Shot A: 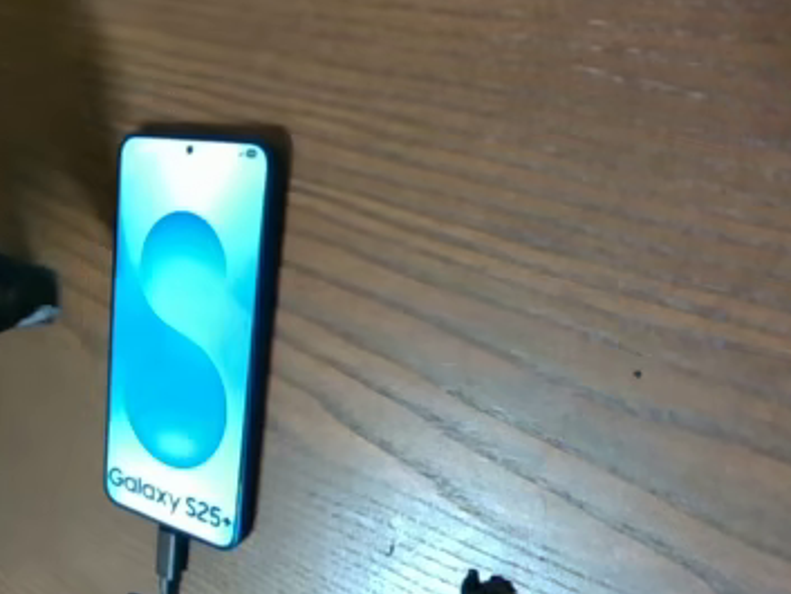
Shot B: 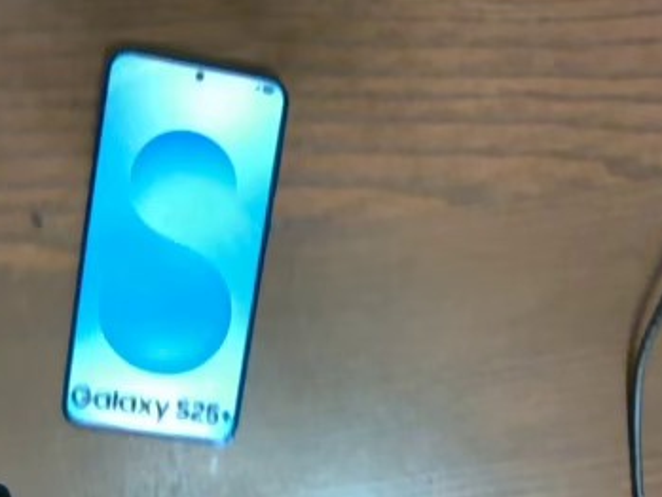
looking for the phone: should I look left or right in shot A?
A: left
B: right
A
